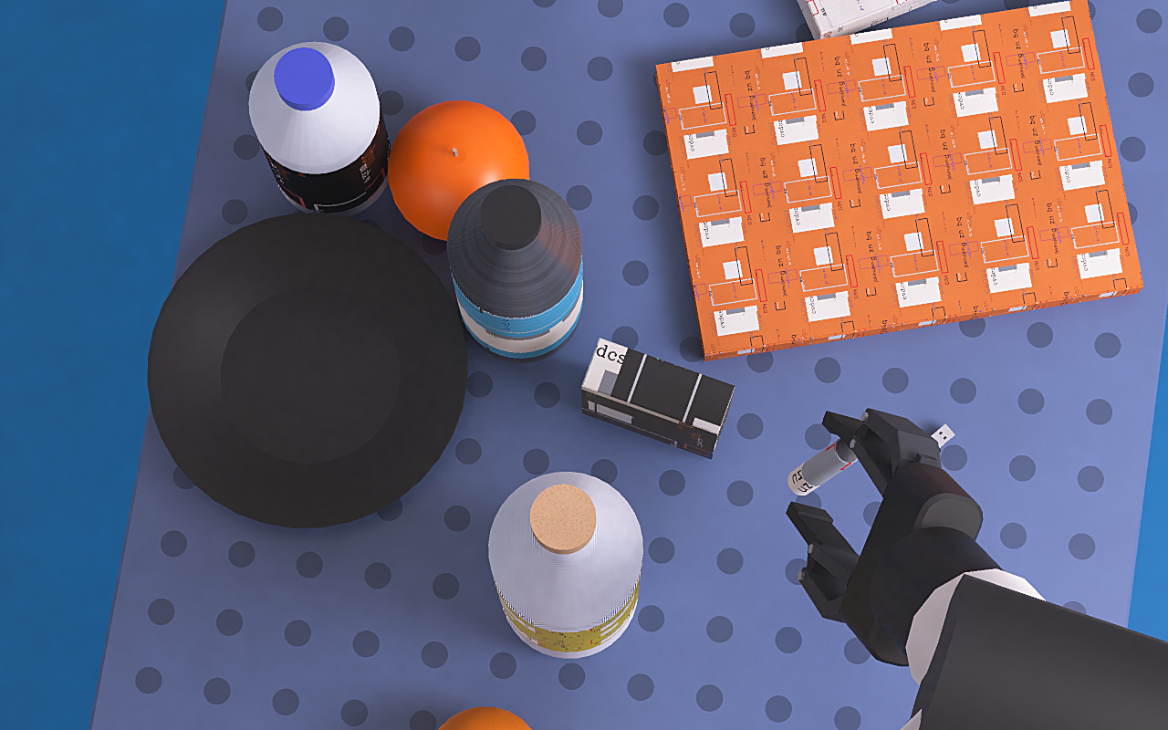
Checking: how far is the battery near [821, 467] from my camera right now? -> 1.52m
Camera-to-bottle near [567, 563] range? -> 1.39m
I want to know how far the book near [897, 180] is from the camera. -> 1.67m
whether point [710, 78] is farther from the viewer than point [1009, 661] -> yep
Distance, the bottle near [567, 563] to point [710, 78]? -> 0.39m
